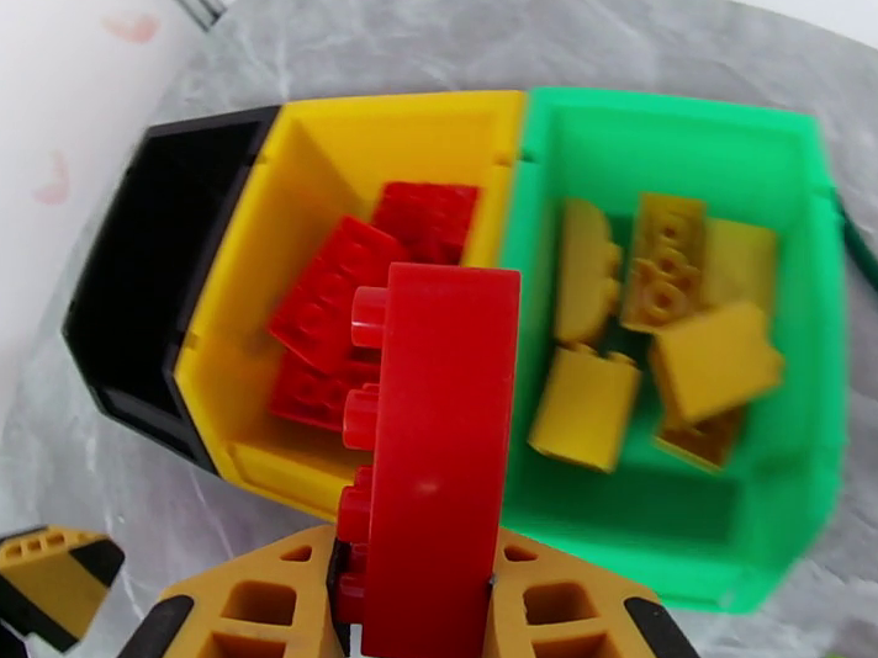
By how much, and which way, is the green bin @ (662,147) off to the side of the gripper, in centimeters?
9.8 to the right
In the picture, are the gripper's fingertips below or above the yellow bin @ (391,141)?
below
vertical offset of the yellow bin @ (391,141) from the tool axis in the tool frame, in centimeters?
3.9 up
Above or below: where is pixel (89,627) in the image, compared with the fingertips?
below
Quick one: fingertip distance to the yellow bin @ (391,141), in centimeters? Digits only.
18.3
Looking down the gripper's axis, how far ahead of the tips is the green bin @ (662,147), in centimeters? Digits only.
12.5
